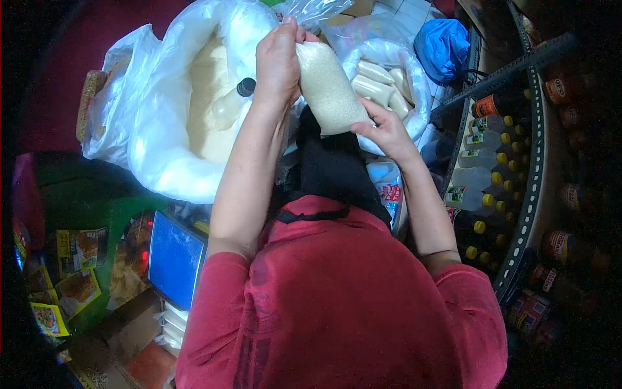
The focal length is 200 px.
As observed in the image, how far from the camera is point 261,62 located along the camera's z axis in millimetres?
174

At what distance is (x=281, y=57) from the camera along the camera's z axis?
0.551 ft

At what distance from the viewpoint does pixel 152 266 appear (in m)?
0.512

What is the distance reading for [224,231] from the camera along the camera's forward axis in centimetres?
24.2

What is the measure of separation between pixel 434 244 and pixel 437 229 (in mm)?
26

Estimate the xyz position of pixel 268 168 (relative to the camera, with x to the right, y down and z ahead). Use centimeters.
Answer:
(-6.4, -4.1, 24.1)

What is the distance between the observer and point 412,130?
503 mm

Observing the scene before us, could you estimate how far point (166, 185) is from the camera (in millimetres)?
269

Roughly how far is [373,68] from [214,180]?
1.905ft

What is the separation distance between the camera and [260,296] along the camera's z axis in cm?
19.3

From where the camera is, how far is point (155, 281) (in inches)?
20.57

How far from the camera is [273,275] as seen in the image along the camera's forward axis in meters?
0.196

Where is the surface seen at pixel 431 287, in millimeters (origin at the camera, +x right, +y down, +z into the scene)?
(128, 98, 186)

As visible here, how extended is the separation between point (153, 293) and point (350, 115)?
3.346 feet

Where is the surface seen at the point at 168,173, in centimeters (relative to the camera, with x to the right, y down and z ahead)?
(-25.6, -4.7, 26.7)

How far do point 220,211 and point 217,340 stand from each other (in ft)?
0.521
